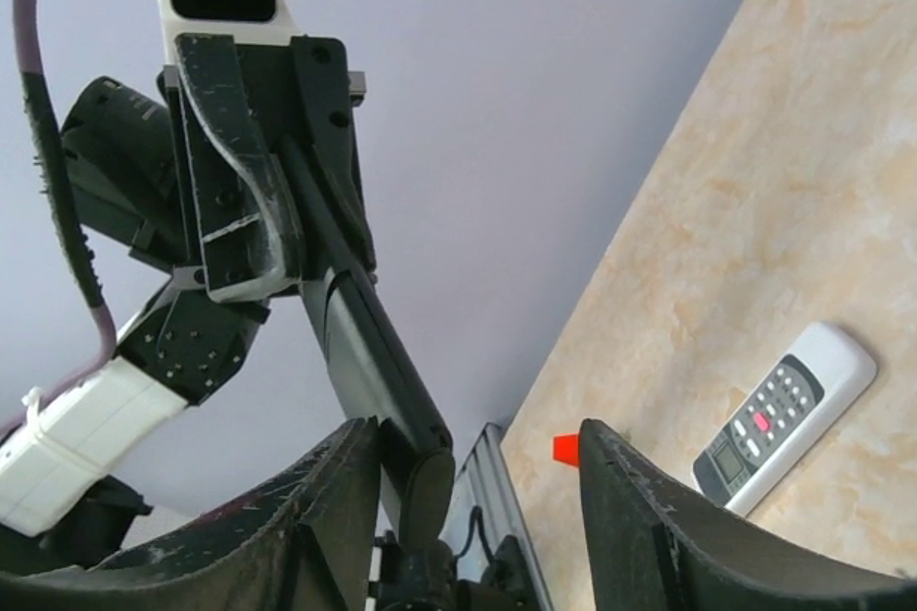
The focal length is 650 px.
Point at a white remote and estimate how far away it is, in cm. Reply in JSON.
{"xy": [822, 375], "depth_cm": 36.5}
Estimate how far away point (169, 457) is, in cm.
80.0
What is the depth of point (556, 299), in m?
0.805
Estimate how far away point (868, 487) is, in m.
0.331
